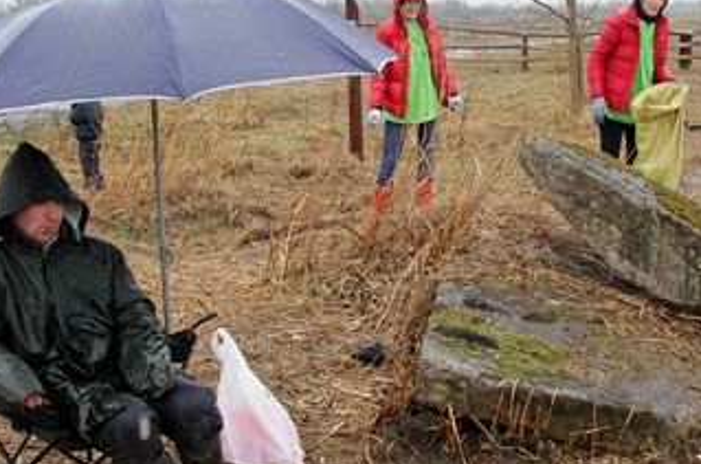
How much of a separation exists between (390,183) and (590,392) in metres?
2.29

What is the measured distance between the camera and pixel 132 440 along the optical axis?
2.66 metres

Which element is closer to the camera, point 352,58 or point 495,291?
point 352,58

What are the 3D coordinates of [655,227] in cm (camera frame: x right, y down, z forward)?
(132, -2, 416)

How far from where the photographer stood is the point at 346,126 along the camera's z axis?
458 inches

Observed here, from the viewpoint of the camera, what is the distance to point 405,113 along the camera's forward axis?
5774 mm

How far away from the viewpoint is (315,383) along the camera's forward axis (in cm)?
397

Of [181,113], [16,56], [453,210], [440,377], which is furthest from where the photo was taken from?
[181,113]

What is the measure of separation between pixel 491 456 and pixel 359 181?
14.7ft

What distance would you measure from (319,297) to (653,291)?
159 centimetres

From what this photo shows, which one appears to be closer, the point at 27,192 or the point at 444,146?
the point at 27,192

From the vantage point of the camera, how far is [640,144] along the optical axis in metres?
5.40

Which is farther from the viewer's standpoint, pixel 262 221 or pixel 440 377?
pixel 262 221

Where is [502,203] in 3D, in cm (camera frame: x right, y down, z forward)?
(88, -17, 561)

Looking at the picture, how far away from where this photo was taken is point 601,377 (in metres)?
3.41

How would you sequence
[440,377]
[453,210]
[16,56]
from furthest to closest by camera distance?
[453,210]
[440,377]
[16,56]

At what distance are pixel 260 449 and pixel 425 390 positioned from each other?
57cm

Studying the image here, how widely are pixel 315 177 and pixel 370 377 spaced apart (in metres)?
4.25

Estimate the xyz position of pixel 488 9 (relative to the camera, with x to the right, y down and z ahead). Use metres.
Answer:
(6.63, -10.61, 46.28)

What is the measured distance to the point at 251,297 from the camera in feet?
16.1

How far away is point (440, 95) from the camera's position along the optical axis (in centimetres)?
597

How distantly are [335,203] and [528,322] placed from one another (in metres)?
2.45

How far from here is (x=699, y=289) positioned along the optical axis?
13.4 feet
